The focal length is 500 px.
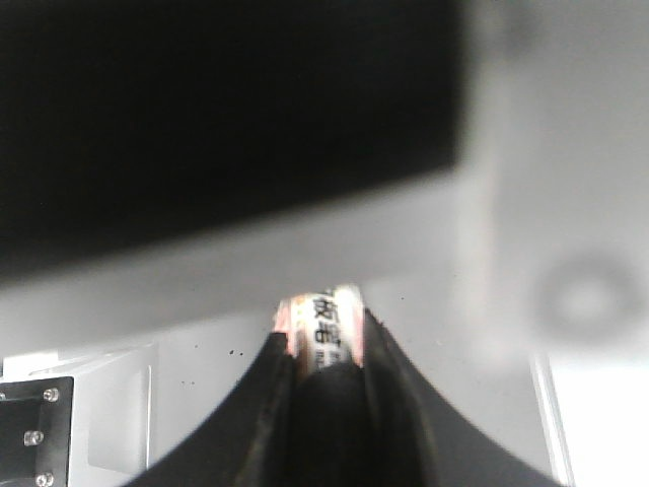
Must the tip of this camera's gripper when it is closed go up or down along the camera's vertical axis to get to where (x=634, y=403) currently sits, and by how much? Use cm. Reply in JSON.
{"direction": "down", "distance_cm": 6.5}

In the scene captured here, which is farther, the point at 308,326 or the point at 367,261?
the point at 367,261

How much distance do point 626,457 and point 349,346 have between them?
0.891 ft

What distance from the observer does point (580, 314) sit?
322 mm

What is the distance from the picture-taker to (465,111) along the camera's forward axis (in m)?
0.199

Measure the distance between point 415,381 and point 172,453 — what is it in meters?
0.038

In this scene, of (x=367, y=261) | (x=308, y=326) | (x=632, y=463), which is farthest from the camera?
(x=632, y=463)

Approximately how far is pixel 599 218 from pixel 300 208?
0.222m

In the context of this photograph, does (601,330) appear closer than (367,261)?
No

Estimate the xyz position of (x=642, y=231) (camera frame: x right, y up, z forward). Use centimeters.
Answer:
(18.3, 0.0, 28.6)

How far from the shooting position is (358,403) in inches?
3.38

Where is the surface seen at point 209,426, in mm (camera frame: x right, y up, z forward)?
(-17, -29, 74)

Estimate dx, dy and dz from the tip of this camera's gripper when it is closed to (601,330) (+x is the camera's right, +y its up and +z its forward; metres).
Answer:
(0.168, -0.028, 0.190)

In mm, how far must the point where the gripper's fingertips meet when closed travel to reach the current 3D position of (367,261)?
66

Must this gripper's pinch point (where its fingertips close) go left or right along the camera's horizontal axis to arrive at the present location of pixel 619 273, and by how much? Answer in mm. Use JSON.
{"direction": "right", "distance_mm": 173}

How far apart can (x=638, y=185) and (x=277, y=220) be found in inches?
9.04

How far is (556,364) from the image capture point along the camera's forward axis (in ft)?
1.108

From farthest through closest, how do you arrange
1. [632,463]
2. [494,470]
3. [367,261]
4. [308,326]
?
[632,463], [367,261], [308,326], [494,470]

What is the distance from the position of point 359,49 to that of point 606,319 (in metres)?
0.244

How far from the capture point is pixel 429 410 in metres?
0.075

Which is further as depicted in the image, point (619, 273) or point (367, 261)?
point (619, 273)

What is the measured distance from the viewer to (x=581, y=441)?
1.042 ft

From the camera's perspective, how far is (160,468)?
0.208ft

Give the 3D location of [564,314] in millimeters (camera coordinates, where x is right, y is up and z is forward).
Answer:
(160, -54, 332)

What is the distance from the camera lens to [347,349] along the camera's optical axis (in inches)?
3.98

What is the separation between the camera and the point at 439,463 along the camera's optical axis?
6.4 centimetres
